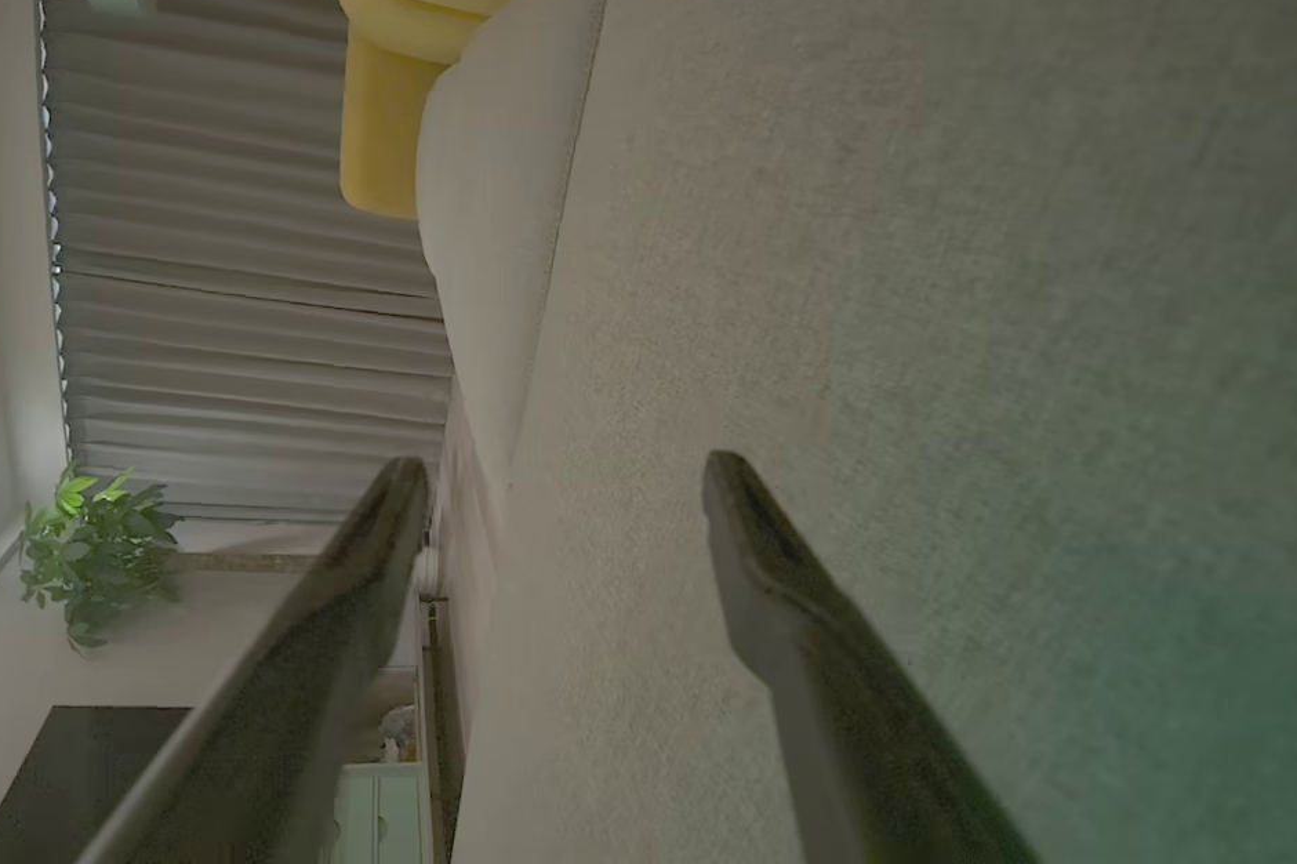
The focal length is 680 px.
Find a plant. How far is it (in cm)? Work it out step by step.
Pixel: (97, 544)
Endpoints: (98, 490), (101, 644)
Size in the image = √((101 − 98)² + (644 − 490)²) = 154 px
Physical size ≈ 71.4 cm
Depth = focal length × physical size / size in the image = 680 × 71.4 / 154 = 315.3 cm
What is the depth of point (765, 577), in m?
0.08
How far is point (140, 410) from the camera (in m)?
3.73
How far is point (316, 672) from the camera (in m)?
0.07
